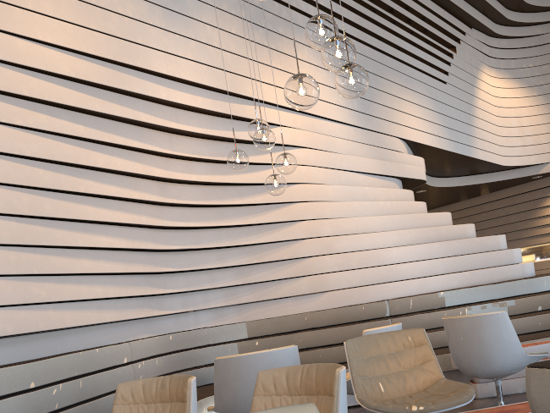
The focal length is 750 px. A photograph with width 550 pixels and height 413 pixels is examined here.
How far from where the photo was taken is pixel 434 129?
1071cm

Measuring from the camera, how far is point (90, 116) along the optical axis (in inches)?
211

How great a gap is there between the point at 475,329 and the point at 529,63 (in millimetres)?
10206

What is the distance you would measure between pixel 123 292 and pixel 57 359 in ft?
3.31

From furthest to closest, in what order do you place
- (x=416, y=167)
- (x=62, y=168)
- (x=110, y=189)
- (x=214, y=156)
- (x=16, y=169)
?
1. (x=416, y=167)
2. (x=214, y=156)
3. (x=110, y=189)
4. (x=62, y=168)
5. (x=16, y=169)

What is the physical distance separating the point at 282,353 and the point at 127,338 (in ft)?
6.25

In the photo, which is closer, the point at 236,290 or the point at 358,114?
the point at 236,290

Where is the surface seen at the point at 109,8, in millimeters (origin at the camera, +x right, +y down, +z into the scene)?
(-1150, -1369, 5547)

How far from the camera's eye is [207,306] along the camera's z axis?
6964 millimetres

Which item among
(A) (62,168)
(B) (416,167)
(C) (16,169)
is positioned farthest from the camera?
(B) (416,167)

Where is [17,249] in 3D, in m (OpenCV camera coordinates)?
(-1.57, 0.27, 4.67)

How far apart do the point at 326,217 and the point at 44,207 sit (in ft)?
10.7

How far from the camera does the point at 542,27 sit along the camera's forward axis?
554 inches

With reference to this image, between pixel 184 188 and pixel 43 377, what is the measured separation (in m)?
2.25

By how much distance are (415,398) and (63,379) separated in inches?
91.9

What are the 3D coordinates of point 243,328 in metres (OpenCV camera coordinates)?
(-0.31, 1.17, 7.12)

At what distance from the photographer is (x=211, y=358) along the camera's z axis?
273 inches

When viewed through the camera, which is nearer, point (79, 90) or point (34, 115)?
point (34, 115)

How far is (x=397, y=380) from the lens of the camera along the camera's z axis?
445 centimetres

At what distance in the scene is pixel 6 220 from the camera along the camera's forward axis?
4598mm

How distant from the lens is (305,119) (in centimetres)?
768

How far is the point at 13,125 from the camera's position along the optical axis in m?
4.77

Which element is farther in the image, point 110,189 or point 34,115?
point 110,189
